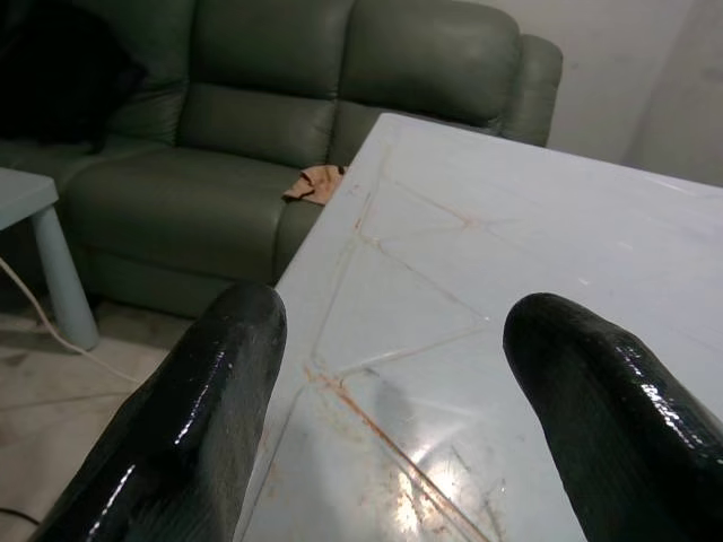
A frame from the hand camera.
Operator: How far does the camera sit from point column 303, row 206? Answer in m.
Robot: 1.073 m.
Operator: Checking: how far is point column 497, row 268 from my camera right now? Answer in m.
Robot: 0.343 m.
Operator: As seen in the photo, which lies farther from the camera: point column 541, row 158 or point column 174, row 367?
Robot: Point column 541, row 158.
Operator: what depth is point column 328, row 383 at
Answer in m.
Robot: 0.214 m.
Operator: What's the range from the camera to point column 449, row 344? Answer in m.
Robot: 0.253 m.
Operator: Is point column 267, row 329 in excess of 0.2 m from the lens? (yes/no)
Robot: No.
